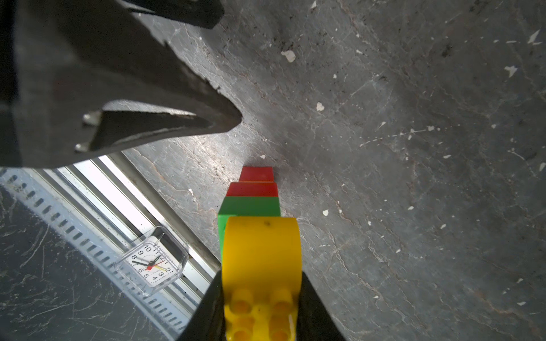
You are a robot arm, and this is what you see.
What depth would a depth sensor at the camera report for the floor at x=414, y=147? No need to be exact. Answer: approx. 20 centimetres
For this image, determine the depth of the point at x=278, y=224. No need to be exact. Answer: approx. 9 centimetres
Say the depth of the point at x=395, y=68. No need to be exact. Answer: approx. 17 centimetres
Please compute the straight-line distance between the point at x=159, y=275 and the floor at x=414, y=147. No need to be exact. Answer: approx. 31 centimetres
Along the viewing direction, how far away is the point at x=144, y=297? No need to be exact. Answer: approx. 28 centimetres
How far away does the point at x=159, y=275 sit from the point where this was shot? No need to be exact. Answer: approx. 23 centimetres
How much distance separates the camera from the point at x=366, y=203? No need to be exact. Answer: approx. 22 centimetres
